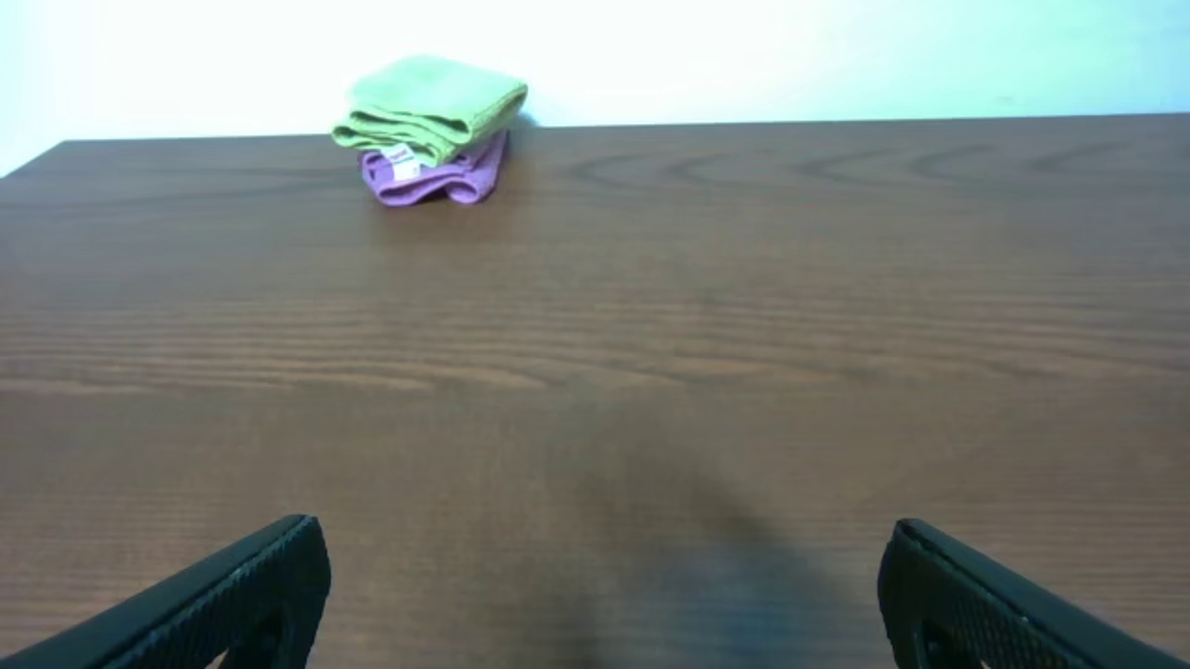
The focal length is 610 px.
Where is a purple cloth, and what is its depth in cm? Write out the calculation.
Position in the image: (465, 177)
Edge pixels: (369, 185), (499, 165)
Size in the image = √((499 − 369)² + (185 − 165)²) = 132 px
Physical size ≈ 10.4 cm
Distance from the camera = focal length × physical size / size in the image = 610 × 10.4 / 132 = 48.1 cm
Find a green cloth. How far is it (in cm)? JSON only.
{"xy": [432, 103], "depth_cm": 46.6}
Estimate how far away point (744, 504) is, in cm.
26.8
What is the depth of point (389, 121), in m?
0.455
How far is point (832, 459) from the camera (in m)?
0.285
